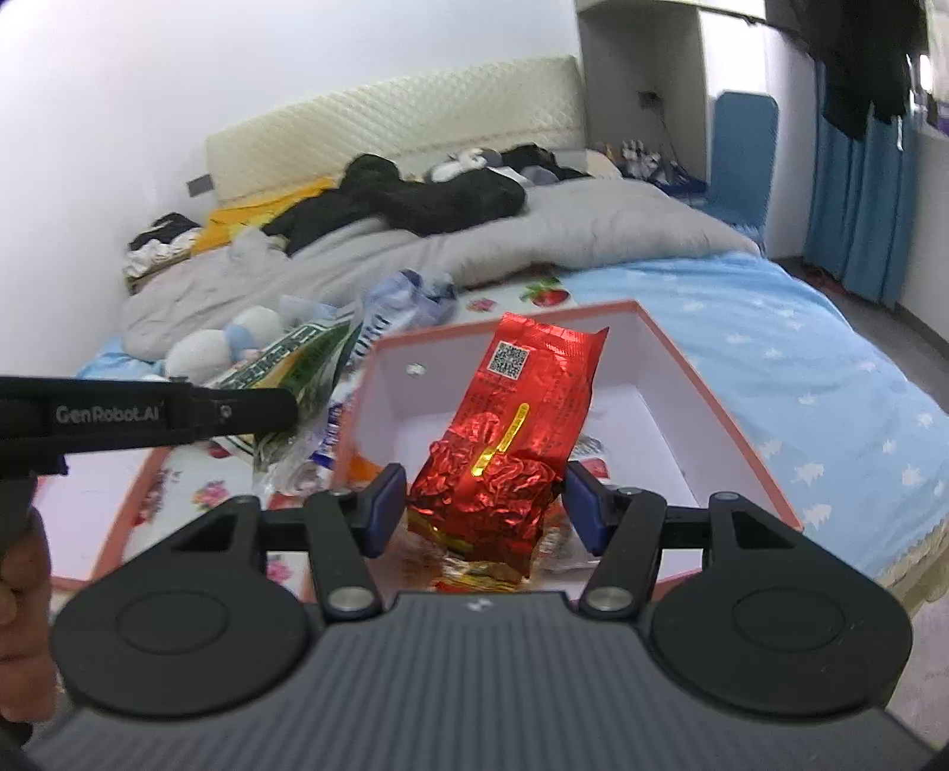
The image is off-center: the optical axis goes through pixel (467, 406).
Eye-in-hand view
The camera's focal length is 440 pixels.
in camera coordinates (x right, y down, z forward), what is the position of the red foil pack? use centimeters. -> (0.1, 3.7, 13.1)
